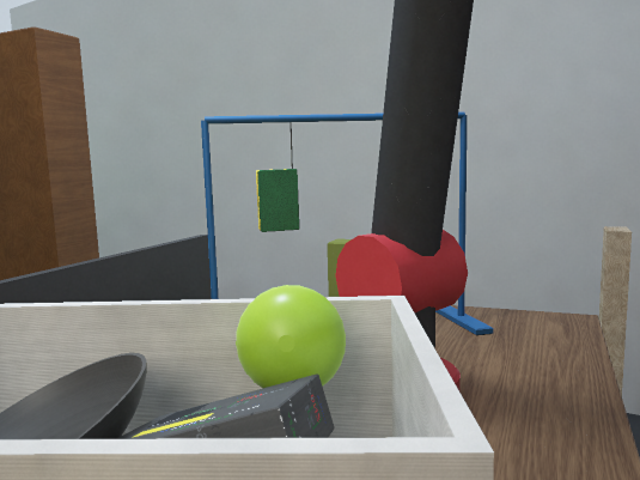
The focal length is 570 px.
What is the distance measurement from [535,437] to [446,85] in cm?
36.7

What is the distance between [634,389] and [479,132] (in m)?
1.35

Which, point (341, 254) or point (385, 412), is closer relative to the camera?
point (385, 412)

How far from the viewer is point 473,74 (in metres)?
2.75

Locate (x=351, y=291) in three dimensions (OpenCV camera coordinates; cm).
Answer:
(3.6, 6.0, 65.5)

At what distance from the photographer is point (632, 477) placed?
50.7 cm

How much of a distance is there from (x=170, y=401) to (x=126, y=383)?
6.6 centimetres

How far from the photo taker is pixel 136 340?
0.47 meters

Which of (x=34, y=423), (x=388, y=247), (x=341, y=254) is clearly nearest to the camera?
(x=34, y=423)

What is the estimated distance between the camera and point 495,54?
2.68 meters

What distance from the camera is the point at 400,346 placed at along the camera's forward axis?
0.41 meters

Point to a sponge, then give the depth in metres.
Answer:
[278,200], 0.869 metres

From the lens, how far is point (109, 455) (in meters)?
0.22

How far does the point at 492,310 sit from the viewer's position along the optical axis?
3.503 feet

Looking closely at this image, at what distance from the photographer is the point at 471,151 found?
2.79 meters

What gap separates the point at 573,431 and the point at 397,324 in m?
0.30

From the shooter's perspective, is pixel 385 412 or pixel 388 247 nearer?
pixel 385 412

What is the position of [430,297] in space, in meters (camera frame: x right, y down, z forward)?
(0.121, 0.064, 0.631)
